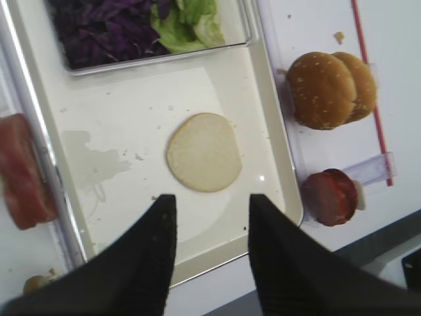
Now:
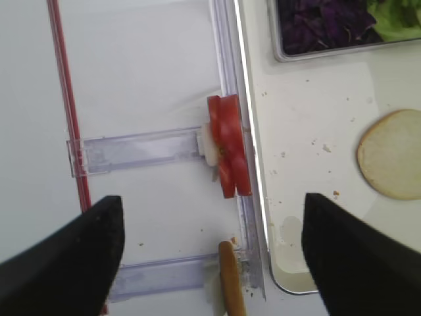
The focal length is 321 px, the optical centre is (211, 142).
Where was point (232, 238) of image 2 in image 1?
[50, 270]
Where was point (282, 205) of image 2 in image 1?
[101, 221]
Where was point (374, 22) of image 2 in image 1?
[158, 37]
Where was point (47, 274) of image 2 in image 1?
on the gripper
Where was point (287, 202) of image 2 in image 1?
[107, 217]
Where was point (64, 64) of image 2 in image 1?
out of view
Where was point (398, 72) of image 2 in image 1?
[191, 80]
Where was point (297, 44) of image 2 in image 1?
[86, 58]
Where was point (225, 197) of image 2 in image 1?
[21, 228]
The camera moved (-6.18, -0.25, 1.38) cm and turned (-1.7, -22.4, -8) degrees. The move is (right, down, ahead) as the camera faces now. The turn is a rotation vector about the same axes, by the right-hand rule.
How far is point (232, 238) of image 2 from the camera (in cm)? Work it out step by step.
In image 1: (50, 270)
Lens distortion: small
Corrected for the turn = (50, 270) rotated by (1.7, 22.4, 8) degrees = (175, 233)
Shift in x = 175 - 232 = -57 px
Pixels from centre = 175 - 211 = -36 px
Depth = (focal length × move right - pixels from centre × move ahead) / shift = (321 × (-6.18) - (-36) × 1.38) / (-57) = (-1983.78 - (-49.68)) / (-57) = -1934.1 / (-57) = 33.9 cm
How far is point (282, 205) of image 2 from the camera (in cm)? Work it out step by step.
In image 1: (101, 221)
Lens distortion: small
Corrected for the turn = (101, 221) rotated by (1.7, 22.4, 8) degrees = (222, 200)
Shift in x = 222 - 282 = -60 px
Pixels from centre = 222 - 211 = 11 px
Depth = (focal length × move right - pixels from centre × move ahead) / shift = (321 × (-6.18) - 11 × 1.38) / (-60) = (-1983.78 - 15.18) / (-60) = -1998.96 / (-60) = 33.3 cm
